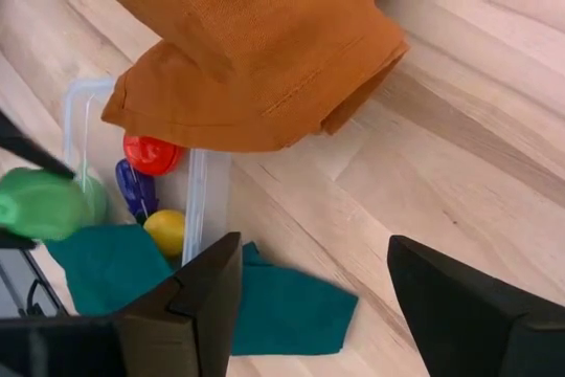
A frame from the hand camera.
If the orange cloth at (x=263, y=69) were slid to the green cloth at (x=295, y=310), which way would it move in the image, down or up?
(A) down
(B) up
A
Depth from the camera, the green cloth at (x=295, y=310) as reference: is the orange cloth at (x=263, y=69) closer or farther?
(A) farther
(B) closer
B
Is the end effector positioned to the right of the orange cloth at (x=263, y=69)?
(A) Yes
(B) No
A
